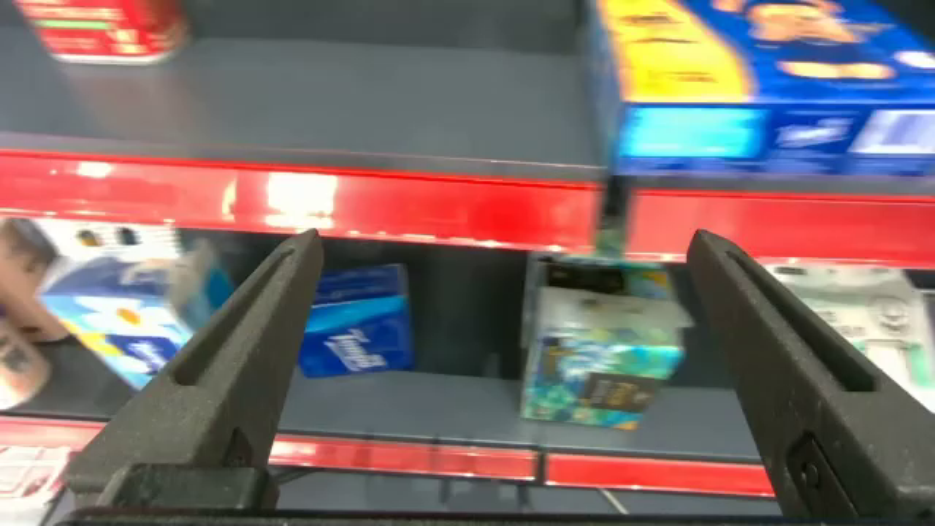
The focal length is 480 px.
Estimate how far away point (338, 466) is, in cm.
58.9
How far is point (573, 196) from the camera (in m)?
0.256
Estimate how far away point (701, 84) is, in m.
0.224
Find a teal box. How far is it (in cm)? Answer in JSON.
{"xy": [607, 351], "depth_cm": 45.2}
